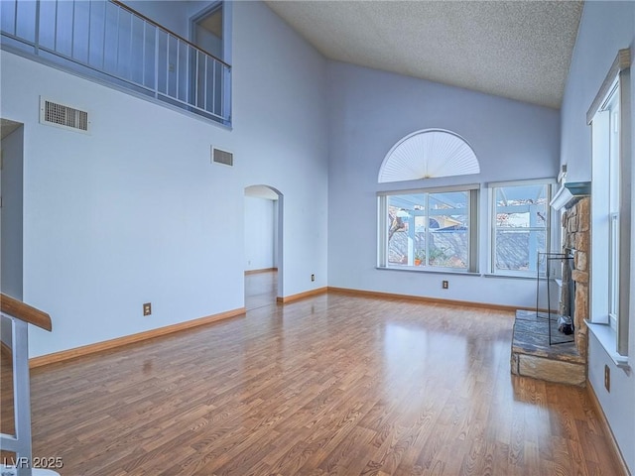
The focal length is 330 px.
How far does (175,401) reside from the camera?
88.4 inches

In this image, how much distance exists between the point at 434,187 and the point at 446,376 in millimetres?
3575

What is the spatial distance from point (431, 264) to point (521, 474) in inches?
171

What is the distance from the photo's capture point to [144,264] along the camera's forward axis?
3.60 meters

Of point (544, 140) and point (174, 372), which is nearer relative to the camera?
point (174, 372)

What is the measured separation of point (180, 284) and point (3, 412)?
1992 millimetres

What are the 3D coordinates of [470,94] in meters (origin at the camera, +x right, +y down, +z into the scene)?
(2.42, -2.27, 5.17)

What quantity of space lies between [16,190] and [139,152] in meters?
1.12

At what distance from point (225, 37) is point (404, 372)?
4.78 metres

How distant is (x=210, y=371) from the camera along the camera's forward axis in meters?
2.75

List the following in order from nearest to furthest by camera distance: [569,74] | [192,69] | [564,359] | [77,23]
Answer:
1. [564,359]
2. [569,74]
3. [77,23]
4. [192,69]

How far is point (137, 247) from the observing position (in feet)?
11.6

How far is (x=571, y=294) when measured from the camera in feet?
10.1

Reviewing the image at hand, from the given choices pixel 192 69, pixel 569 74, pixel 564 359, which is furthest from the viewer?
pixel 192 69

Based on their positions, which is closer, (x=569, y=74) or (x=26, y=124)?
(x=26, y=124)

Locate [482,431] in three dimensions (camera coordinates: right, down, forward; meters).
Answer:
(0.96, 1.13, 1.90)

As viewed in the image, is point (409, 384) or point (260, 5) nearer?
point (409, 384)

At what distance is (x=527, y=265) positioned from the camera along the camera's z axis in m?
4.89

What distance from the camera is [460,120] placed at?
5.28 metres

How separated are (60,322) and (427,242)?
5.13m

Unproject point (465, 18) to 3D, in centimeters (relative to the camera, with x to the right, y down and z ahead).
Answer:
(143, -212, 315)

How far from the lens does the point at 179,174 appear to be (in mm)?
3938

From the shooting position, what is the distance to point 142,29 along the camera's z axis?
4.92 meters
